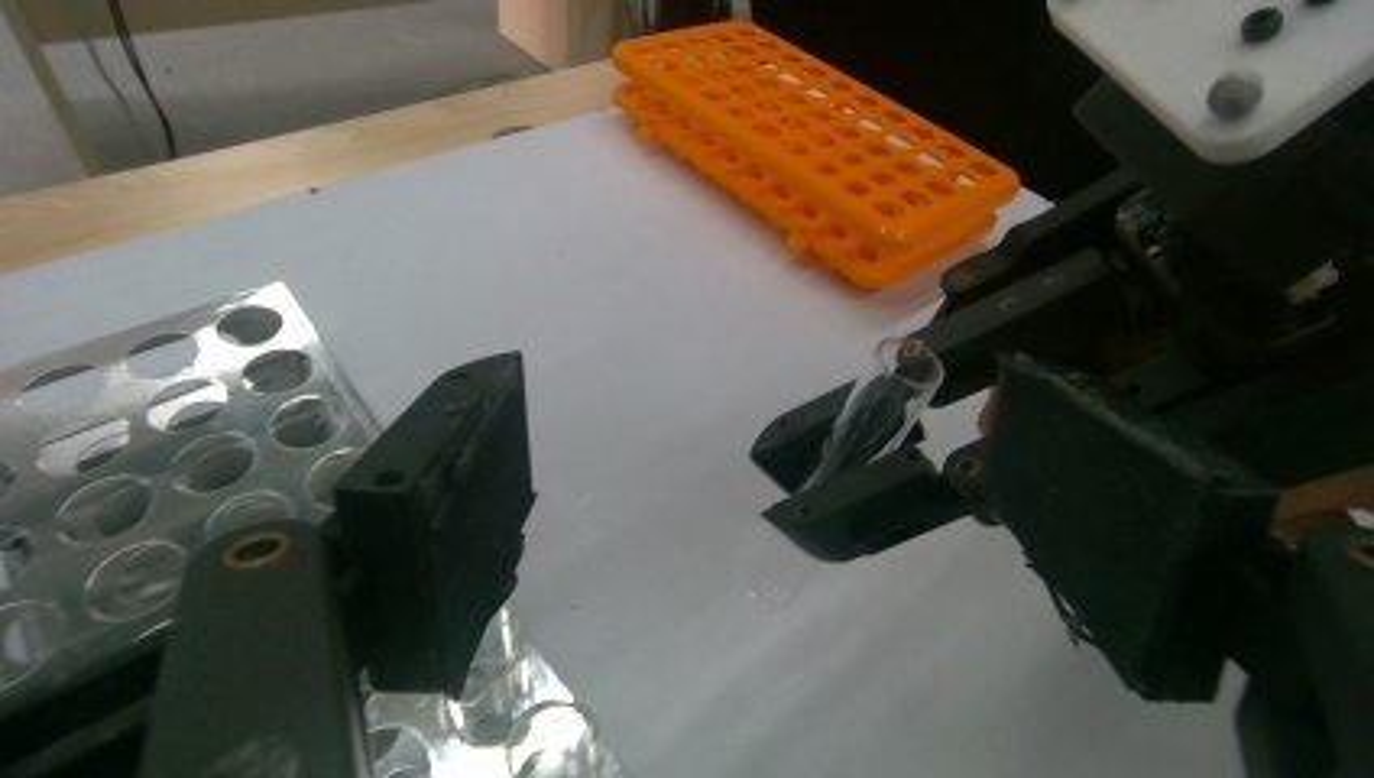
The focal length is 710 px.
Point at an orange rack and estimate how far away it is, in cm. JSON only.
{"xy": [879, 192], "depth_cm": 36.6}
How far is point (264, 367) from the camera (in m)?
0.202
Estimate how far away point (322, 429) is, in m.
0.190
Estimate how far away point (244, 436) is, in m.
0.185
